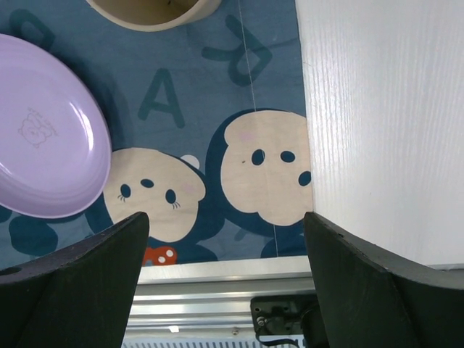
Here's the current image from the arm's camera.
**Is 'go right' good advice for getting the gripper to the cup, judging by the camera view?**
No.

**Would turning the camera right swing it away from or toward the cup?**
Away from.

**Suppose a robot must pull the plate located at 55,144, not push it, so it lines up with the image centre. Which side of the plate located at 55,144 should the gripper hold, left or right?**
Right.

